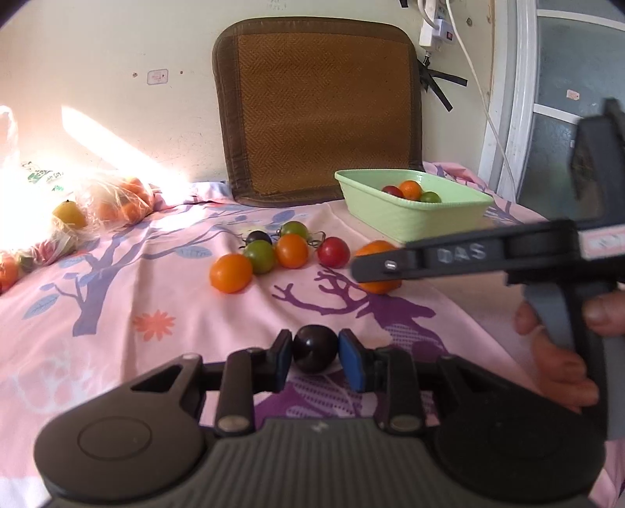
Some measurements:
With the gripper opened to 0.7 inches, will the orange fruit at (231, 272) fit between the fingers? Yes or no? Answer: no
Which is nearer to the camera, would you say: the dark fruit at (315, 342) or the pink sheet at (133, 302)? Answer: the dark fruit
